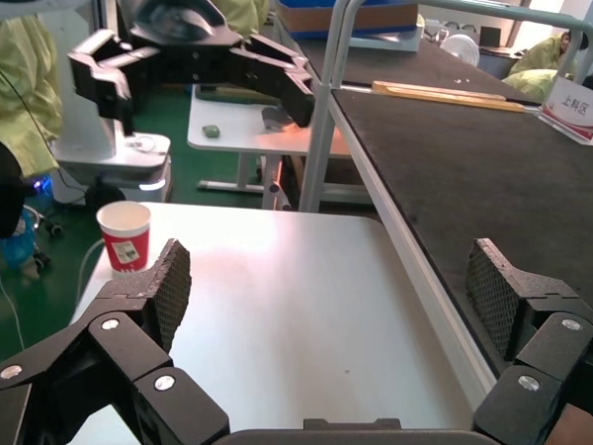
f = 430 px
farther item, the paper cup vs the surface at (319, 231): the surface at (319, 231)
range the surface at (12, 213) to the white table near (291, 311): 4 ft
